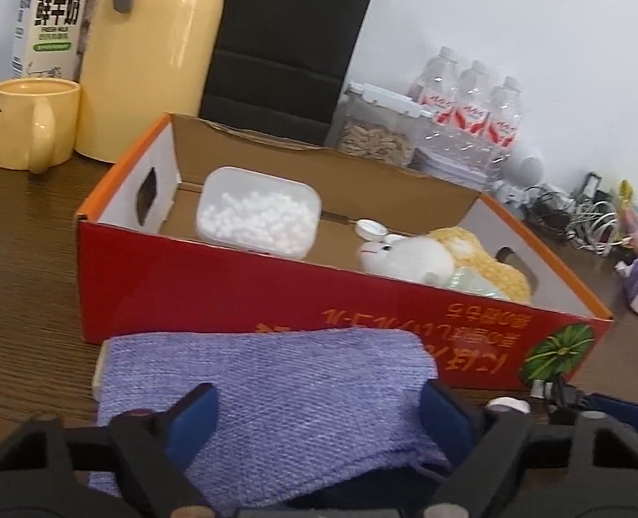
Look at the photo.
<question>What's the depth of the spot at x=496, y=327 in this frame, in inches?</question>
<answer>8.9 inches</answer>
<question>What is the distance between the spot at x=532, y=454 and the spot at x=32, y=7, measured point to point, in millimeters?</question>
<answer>571 millimeters</answer>
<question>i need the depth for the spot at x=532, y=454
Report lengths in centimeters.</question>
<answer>8.4 centimeters</answer>
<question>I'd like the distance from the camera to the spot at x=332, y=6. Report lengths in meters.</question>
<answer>0.476 meters</answer>
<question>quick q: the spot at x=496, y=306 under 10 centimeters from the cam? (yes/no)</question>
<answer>No</answer>
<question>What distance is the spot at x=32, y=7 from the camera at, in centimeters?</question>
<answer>35.0 centimeters</answer>
